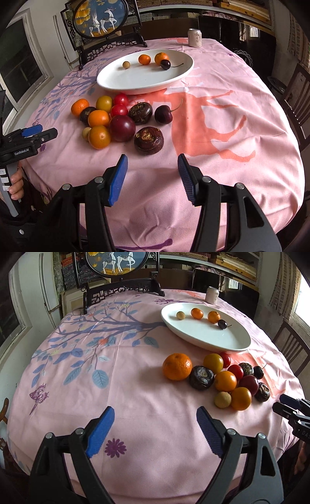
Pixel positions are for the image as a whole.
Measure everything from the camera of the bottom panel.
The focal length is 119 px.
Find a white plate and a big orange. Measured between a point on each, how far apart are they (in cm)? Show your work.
White plate: at (228, 339), depth ~ 25.9 cm
Big orange: at (177, 367), depth ~ 16.1 cm
Difference in the image plane ~ 18.2 cm
Depth difference = 25.9 - 16.1 = 9.8 cm
Distance = sqrt(difference in the image plane**2 + depth difference**2) = sqrt(18.2**2 + 9.8**2) = 20.7 cm
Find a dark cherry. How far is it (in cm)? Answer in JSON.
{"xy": [223, 324], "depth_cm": 27.7}
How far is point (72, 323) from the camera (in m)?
0.33
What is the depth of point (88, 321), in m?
0.33
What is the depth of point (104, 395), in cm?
16.4
